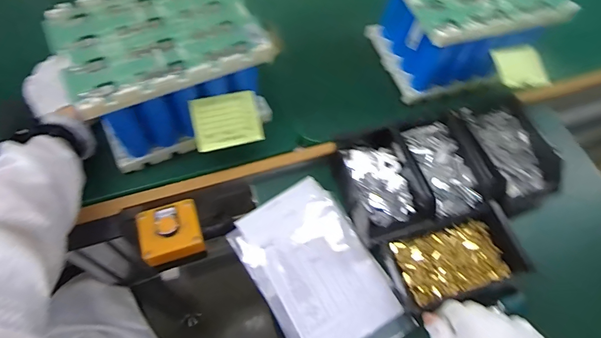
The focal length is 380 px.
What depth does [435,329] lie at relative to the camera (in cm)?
39.3

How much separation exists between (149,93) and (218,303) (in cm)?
95.9

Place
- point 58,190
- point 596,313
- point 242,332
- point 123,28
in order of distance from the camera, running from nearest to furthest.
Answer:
point 58,190, point 123,28, point 596,313, point 242,332

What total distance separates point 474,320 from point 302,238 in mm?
266

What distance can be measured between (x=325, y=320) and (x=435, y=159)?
30.0cm

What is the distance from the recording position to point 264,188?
1.998ft

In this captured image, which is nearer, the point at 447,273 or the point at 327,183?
the point at 447,273

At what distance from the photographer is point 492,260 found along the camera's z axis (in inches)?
21.39

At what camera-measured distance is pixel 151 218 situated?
1.722 ft

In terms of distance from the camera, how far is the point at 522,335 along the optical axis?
0.351 m

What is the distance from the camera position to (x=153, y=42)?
485 mm

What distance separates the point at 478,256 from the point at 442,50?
0.309m

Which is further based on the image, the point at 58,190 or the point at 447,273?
the point at 447,273

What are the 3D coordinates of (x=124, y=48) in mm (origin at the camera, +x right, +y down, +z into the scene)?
(-223, -152, 477)

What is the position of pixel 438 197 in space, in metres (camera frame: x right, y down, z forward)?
(0.216, 0.045, 0.592)

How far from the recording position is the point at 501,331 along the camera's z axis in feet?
1.163

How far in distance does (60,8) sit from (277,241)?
429mm

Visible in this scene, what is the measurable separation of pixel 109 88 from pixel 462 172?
20.84 inches

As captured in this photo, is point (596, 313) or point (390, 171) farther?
point (596, 313)

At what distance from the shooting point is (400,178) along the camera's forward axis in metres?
0.614

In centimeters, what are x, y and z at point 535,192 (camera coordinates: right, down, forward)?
(36.7, 3.7, 58.9)

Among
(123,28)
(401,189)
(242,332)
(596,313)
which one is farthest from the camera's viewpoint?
(242,332)

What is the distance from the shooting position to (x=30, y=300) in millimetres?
309
